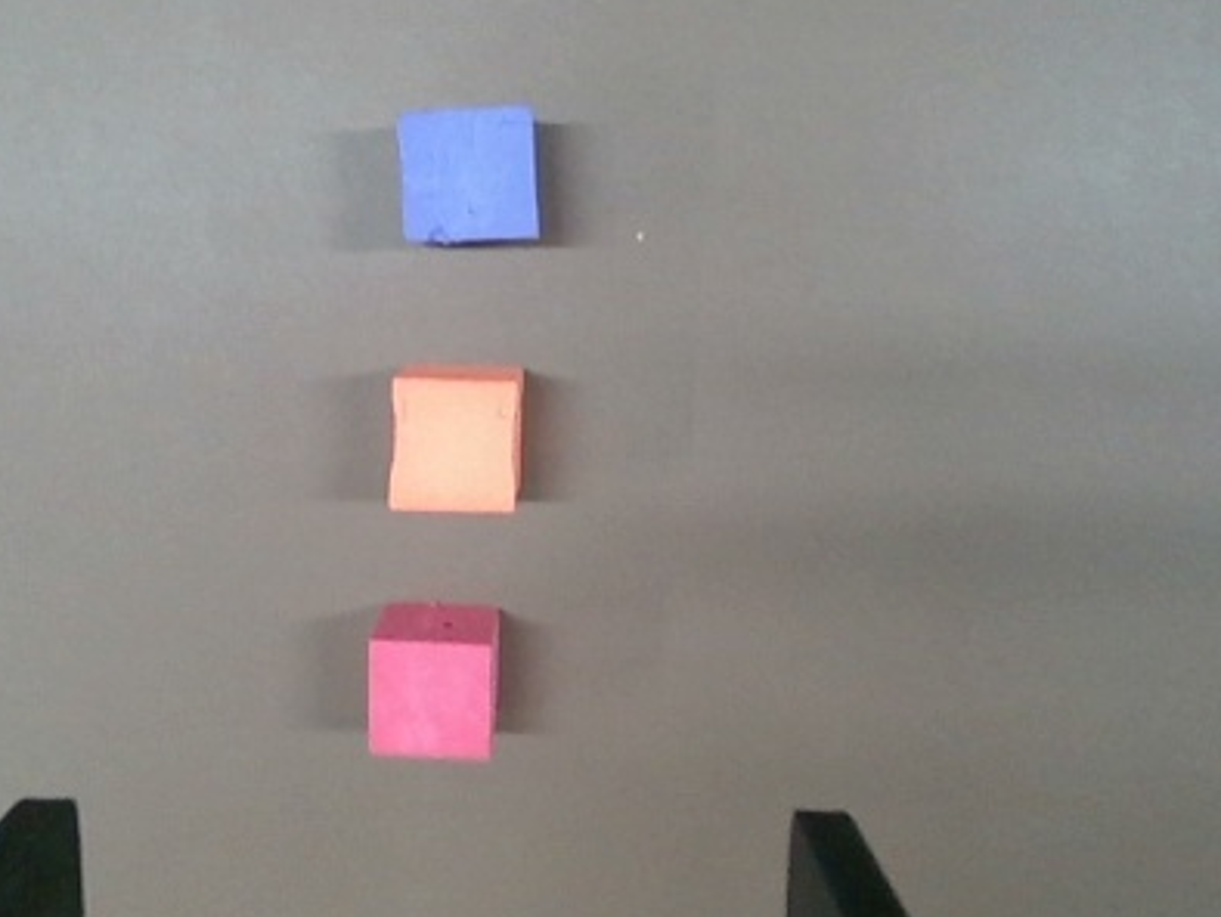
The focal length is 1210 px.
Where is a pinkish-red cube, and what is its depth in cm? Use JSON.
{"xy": [435, 652], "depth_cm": 57.8}
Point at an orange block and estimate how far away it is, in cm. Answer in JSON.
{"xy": [457, 413], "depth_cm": 55.7}
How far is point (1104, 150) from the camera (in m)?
0.59
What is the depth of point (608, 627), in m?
0.63
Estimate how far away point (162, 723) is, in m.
0.65
